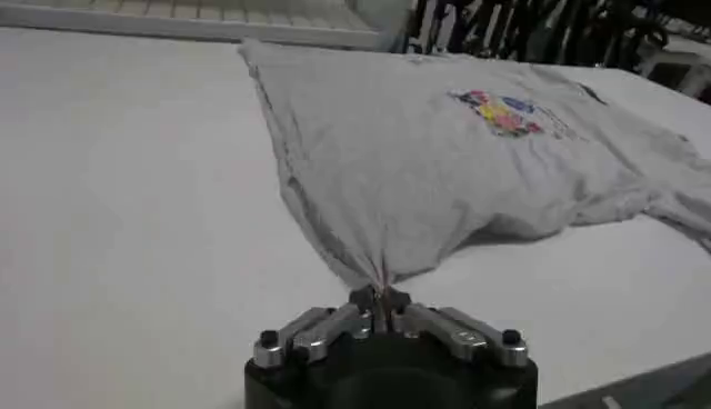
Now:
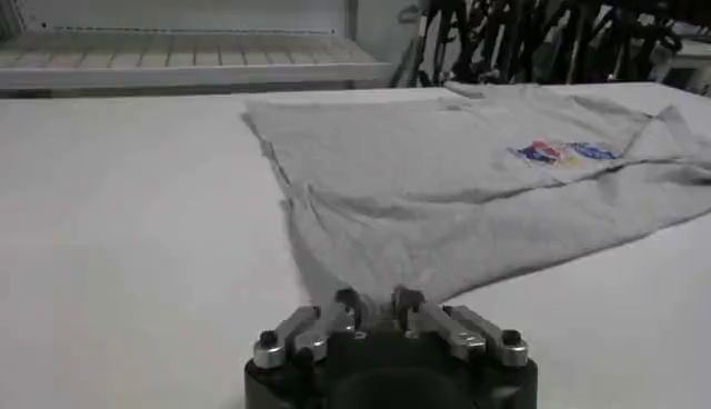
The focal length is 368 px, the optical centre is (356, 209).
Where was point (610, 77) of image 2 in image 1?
[597, 66]
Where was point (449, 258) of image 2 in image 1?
[388, 178]
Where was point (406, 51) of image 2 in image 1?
[403, 25]
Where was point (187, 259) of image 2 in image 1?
[182, 159]
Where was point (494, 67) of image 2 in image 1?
[487, 46]
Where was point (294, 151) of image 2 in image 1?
[278, 93]
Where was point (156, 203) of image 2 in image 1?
[158, 121]
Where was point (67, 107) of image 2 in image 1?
[82, 40]
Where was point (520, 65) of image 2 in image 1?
[513, 47]
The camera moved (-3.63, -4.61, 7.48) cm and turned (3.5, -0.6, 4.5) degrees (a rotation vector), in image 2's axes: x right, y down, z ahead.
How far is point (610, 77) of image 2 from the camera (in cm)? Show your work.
Same point in image 1: (597, 66)
Lens distortion: small
Corrected for the turn = (597, 66) rotated by (-3.5, 0.6, -4.5) degrees = (586, 72)
Parallax in x = 586 - 610 = -24 px
Pixels from centre = 586 - 356 = 230 px
Depth = (focal length × move right - pixels from centre × move ahead) / parallax = (368 × (-3.63) - 230 × 7.48) / (-24) = (-1335.84 - 1720.4) / (-24) = -3056.24 / (-24) = 127.3 cm
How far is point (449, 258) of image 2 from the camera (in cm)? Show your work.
Same point in image 1: (388, 178)
Lens distortion: small
Corrected for the turn = (388, 178) rotated by (-3.5, 0.6, -4.5) degrees = (390, 198)
Parallax in y = 198 - 258 = -60 px
Pixels from centre = 198 - 209 = -11 px
Depth = (focal length × move down - pixels from centre × move ahead) / parallax = (368 × (-4.61) - (-11) × 7.48) / (-60) = (-1696.48 - (-82.28)) / (-60) = -1614.2 / (-60) = 26.9 cm
